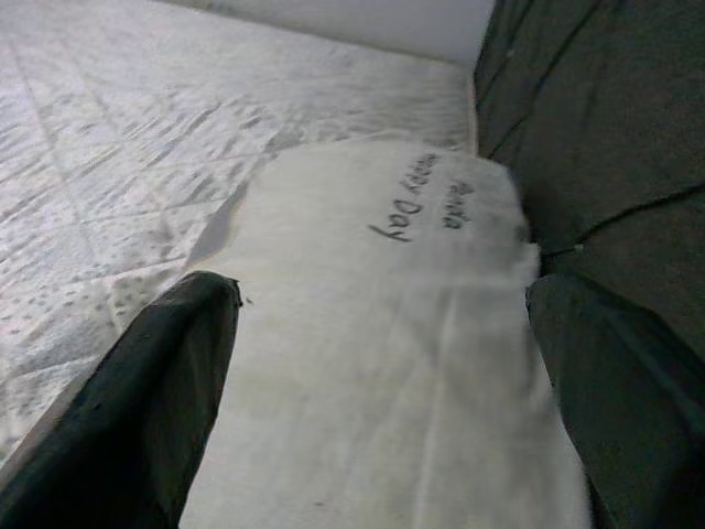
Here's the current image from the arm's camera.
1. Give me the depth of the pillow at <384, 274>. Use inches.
11.8in.
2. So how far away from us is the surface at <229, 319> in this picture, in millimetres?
97mm.
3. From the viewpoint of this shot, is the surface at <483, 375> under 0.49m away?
Yes.
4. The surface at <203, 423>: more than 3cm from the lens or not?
Yes.
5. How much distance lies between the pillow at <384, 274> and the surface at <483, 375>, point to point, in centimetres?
8.7cm.
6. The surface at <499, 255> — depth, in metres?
0.350m.
